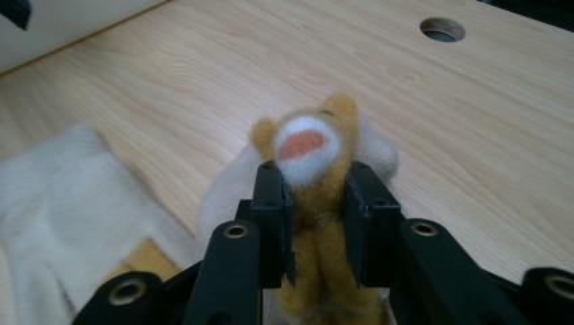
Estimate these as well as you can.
[request] is the spot at pixel x=279, y=79 more distant from the lens than the spot at pixel x=99, y=145
Answer yes or no.
[reply] Yes.
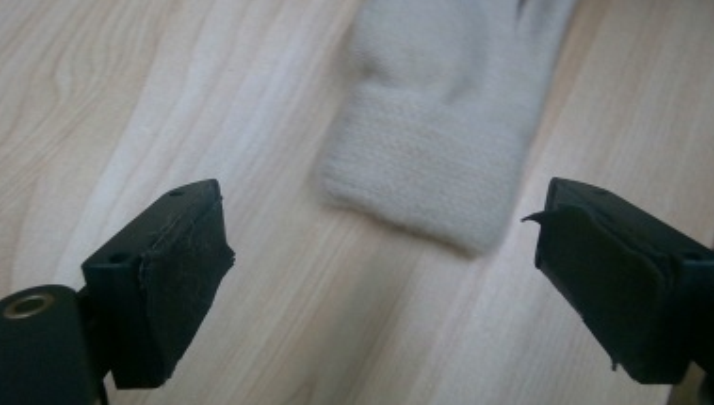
[request] is the spot at pixel x=315, y=16 more distant from the lens than the spot at pixel x=345, y=147
Answer yes or no.
[reply] Yes.
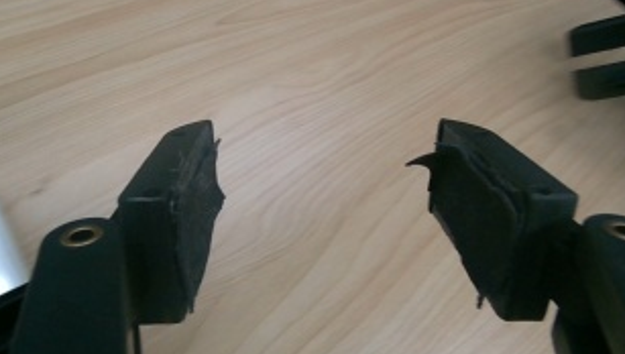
[request] is the spot at pixel x=119, y=141 more distant from the lens than the spot at pixel x=613, y=114
Answer yes or no.
[reply] No.
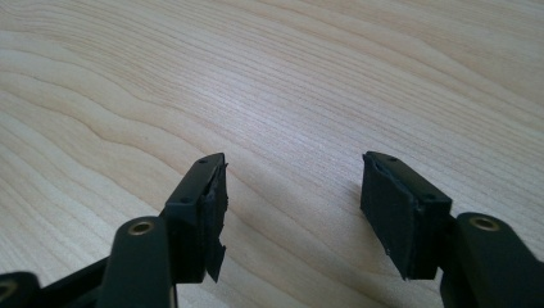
[request] is the spot at pixel x=93, y=48 more distant from the lens than the spot at pixel x=524, y=291
Answer yes or no.
[reply] Yes.
